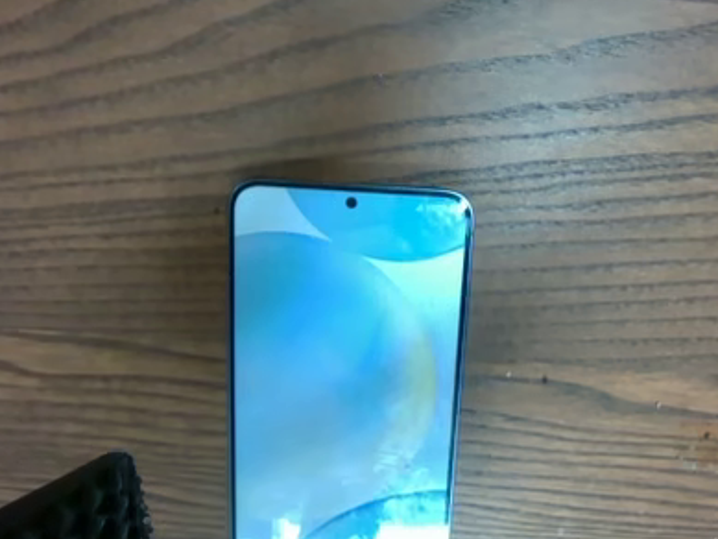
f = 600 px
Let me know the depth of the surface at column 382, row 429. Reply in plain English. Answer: Somewhere near 20.0 centimetres.
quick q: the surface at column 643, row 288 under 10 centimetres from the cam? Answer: Nope
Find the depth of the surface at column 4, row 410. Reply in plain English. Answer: About 22.0 centimetres.
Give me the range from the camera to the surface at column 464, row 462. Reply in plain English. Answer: Somewhere near 21.0 centimetres.
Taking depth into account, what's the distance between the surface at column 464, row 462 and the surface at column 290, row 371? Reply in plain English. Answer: I get 7.0 centimetres.
